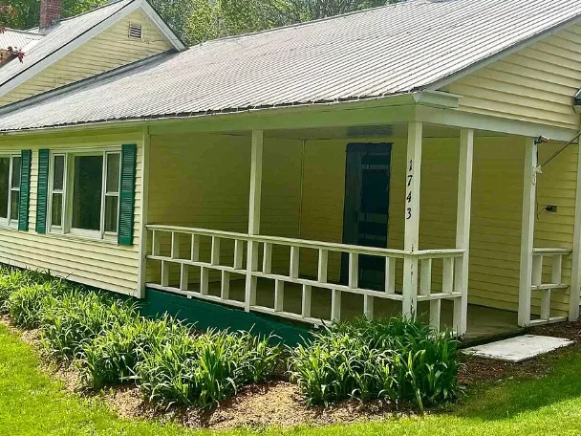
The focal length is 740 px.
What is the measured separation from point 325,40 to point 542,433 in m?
8.49

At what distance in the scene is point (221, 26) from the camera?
34389mm

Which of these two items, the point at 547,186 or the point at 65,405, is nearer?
the point at 65,405

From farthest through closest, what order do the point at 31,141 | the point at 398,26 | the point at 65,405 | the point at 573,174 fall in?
the point at 31,141 → the point at 398,26 → the point at 573,174 → the point at 65,405

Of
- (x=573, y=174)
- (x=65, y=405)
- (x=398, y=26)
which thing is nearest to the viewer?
(x=65, y=405)

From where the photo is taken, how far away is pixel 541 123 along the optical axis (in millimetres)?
9133

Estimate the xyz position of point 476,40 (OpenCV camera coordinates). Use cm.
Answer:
(229, -218, 901)

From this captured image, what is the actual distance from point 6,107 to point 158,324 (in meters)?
10.3

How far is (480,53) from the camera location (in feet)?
26.5

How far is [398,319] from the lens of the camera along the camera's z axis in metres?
7.40

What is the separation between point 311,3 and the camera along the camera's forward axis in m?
30.7

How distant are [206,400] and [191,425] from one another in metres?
0.31

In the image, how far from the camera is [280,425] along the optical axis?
6731 millimetres

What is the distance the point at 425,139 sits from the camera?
1108cm

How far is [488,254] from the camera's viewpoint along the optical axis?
10585 millimetres

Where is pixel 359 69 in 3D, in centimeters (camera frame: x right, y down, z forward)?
(85, -182, 899)

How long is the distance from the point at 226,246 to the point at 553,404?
22.5ft

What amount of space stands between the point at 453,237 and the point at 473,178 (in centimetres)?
93

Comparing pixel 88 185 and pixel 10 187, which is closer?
pixel 88 185

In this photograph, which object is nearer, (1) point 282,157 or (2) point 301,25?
(1) point 282,157

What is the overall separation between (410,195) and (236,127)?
2726 mm

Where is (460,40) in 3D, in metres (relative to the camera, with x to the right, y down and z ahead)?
(2.14, -2.24, 9.24)

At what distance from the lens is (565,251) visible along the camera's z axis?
973 centimetres
